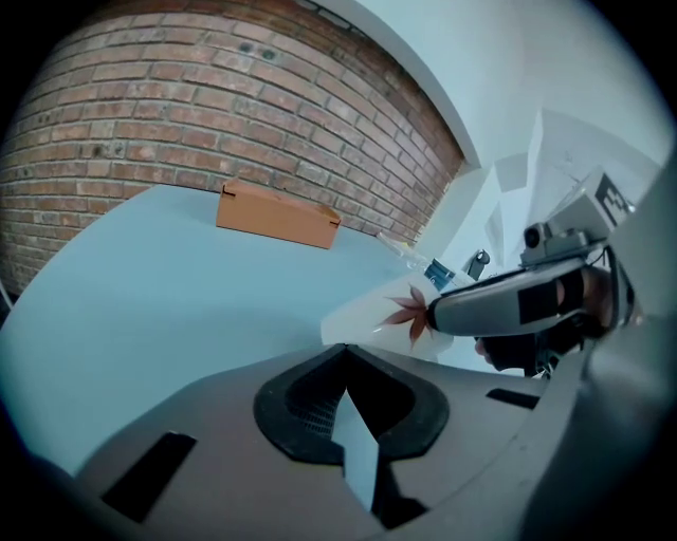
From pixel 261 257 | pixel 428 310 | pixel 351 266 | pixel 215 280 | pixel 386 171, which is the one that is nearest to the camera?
pixel 428 310

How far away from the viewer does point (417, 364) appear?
2.90 inches

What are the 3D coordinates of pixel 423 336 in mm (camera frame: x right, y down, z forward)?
(65, 53, 110)

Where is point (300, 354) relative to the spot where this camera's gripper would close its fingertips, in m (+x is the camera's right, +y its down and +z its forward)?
(-0.032, 0.000, -0.020)

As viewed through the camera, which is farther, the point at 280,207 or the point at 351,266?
the point at 351,266

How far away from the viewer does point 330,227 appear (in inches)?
13.28

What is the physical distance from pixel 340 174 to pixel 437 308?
0.561 m

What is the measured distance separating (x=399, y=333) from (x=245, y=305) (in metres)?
0.150

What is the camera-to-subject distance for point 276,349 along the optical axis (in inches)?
5.11

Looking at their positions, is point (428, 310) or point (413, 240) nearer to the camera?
point (428, 310)

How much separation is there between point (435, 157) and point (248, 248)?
0.899 metres

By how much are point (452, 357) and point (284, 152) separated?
0.643 metres

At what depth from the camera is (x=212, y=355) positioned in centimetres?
9.7

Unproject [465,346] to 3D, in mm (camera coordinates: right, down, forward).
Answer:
(270, 166, 270)

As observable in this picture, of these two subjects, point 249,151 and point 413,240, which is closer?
point 249,151

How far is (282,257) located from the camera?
0.260 m

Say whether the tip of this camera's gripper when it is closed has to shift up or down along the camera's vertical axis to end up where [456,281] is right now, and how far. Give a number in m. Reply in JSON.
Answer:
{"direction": "down", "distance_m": 0.046}

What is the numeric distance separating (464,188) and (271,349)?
1108 mm

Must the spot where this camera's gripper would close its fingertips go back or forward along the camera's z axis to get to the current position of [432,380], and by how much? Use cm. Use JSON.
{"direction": "back", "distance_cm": 5.4}

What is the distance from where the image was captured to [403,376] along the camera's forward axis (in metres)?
0.063

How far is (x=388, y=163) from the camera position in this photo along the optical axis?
1.837 feet

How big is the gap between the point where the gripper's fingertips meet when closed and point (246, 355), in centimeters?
8.8

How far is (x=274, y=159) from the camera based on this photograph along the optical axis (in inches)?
15.70

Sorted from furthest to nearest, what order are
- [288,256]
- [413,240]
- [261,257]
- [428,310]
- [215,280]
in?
[413,240], [288,256], [261,257], [215,280], [428,310]

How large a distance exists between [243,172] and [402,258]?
641 mm

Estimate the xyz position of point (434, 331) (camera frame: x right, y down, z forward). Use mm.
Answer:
(74, 50, 111)

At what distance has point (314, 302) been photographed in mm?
204
